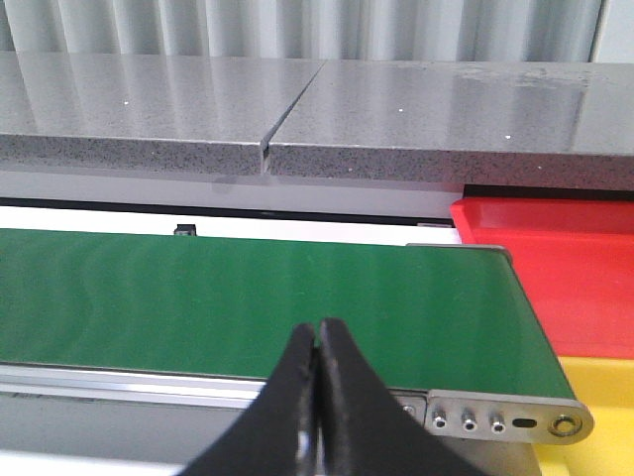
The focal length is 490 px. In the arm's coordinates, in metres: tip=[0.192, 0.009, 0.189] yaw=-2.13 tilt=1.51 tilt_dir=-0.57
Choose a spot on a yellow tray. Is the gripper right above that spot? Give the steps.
Yellow tray: pixel (601, 382)
Spot straight below the gripper: below the picture
Offset right in the picture ≈ 0.188 m
Offset up in the picture ≈ 0.161 m
Picture right, in the arm's axes = (cos(yaw), sin(yaw)) = (cos(-2.13), sin(-2.13)) = (-0.531, -0.848)
Picture up, in the arm's axes = (-sin(yaw), cos(yaw)) = (0.848, -0.531)
Move = offset right × picture right + offset up × picture up = 0.188 × (-0.531, -0.848) + 0.161 × (0.848, -0.531) = (0.037, -0.245) m
Goal = tip + move = (0.192, 0.009) + (0.037, -0.245) = (0.229, -0.236) m
Length of the move = √(0.037² + (-0.245)²) = 0.248 m
Lined up (within 0.02 m)? 0.248 ≥ 0.02, so no
